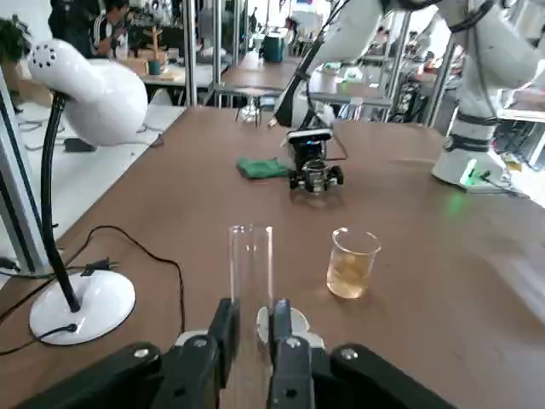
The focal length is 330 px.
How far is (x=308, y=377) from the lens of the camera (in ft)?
0.281

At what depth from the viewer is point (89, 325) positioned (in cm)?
45.4

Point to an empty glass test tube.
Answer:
(249, 265)

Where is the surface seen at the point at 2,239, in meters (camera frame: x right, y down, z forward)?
(-0.499, 0.057, 0.604)

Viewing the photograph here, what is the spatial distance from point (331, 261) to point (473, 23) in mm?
673

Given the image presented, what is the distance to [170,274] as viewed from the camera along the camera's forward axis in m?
0.570

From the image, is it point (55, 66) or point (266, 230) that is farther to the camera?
point (55, 66)

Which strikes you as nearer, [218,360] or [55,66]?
[218,360]

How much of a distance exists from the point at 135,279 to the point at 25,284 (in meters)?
0.165

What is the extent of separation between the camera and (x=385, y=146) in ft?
4.237

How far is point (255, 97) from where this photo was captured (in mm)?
1599

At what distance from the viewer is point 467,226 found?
0.790m

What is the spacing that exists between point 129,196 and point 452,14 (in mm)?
892

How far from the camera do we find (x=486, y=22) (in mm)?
765

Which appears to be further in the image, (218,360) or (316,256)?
(316,256)

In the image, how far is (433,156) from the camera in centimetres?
121.8

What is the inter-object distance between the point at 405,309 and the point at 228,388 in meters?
0.465

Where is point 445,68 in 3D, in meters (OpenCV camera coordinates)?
(0.723, -0.591, 1.378)
